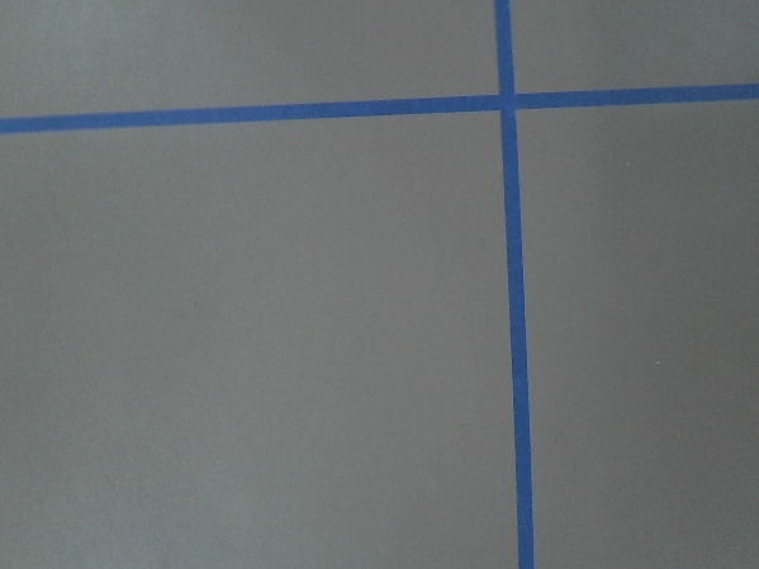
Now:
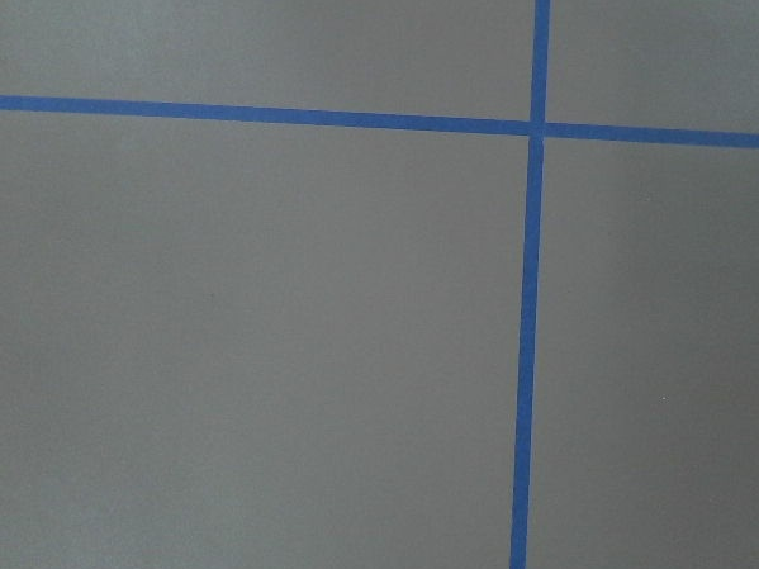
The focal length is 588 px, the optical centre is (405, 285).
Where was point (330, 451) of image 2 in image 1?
[329, 446]
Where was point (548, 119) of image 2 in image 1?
[517, 91]
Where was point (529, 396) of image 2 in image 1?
[520, 374]
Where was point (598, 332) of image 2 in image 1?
[585, 304]
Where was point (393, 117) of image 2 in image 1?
[359, 103]
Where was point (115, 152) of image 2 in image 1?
[79, 167]
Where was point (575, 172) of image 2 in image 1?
[550, 144]
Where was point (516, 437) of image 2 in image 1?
[511, 416]
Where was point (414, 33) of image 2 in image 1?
[372, 12]
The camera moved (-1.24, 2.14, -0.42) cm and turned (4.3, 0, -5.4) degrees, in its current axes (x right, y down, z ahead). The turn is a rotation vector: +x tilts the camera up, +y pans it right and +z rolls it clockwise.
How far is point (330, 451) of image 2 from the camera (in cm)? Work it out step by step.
In image 1: (329, 446)
Lens distortion: small
With the camera's turn undone = (329, 446) rotated by (-4.3, 0, 5.4) degrees = (310, 486)
Disparity in y = 486 - 451 = 35 px
Pixels from centre = 486 - 285 = 201 px
Depth = (focal length * move down - pixels from centre * move ahead) / disparity = (588 * 2.14 - 201 * (-0.42)) / 35 = (1258.32 - (-84.42)) / 35 = 1342.74 / 35 = 38.4 cm
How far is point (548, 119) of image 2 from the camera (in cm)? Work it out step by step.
In image 1: (517, 91)
Lens distortion: small
With the camera's turn undone = (517, 91) rotated by (-4.3, 0, 5.4) degrees = (530, 150)
Disparity in y = 150 - 119 = 31 px
Pixels from centre = 150 - 285 = -135 px
Depth = (focal length * move down - pixels from centre * move ahead) / disparity = (588 * 2.14 - (-135) * (-0.42)) / 31 = (1258.32 - 56.7) / 31 = 1201.62 / 31 = 38.8 cm
